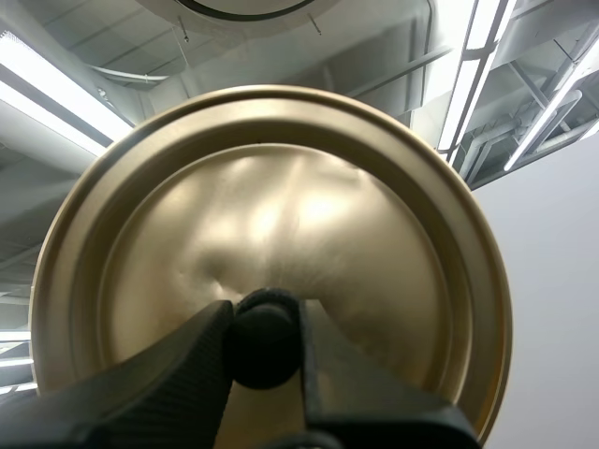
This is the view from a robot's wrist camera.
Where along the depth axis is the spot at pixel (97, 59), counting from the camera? The depth is 2.1 meters.
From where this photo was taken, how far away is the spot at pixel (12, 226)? Roughly 2.5 meters.
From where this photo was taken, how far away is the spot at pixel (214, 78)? Maybe 2.2 meters.
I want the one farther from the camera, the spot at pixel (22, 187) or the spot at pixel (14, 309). The farther one is the spot at pixel (14, 309).
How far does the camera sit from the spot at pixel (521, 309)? 0.4 meters or so.
